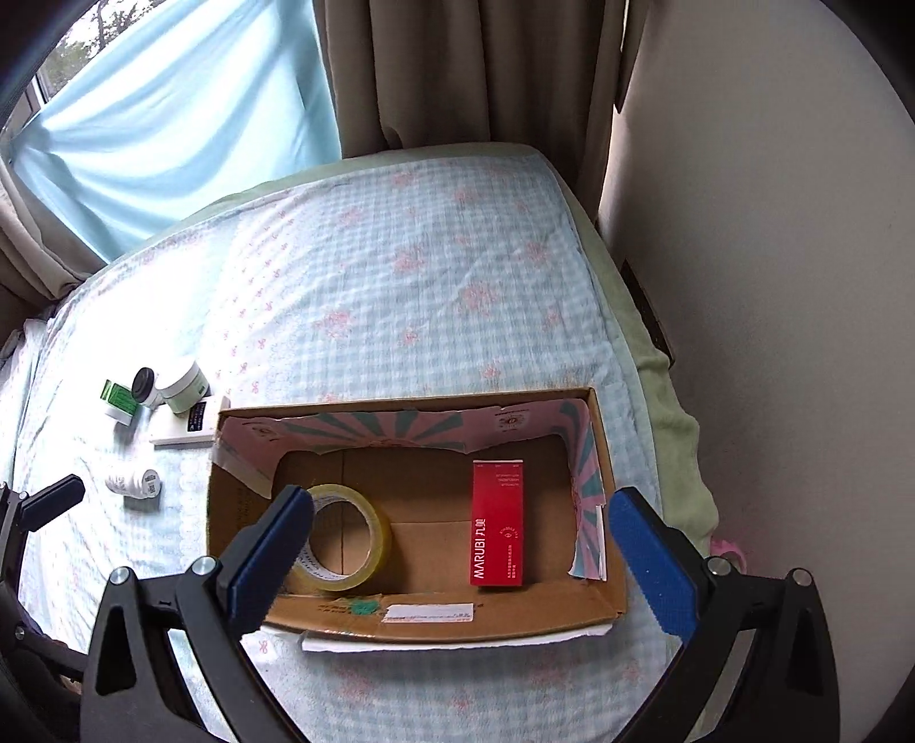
1. Find the depth of the blue checked cover seen at x=401, y=275. In cm, please.
41.7 centimetres
2. teleop here, will the red carton seen at x=498, y=523 fit between the pads at 3 centimetres open? (yes/no)
no
3. please estimate depth for the red carton seen at x=498, y=523
In cm, please.
26.0 centimetres
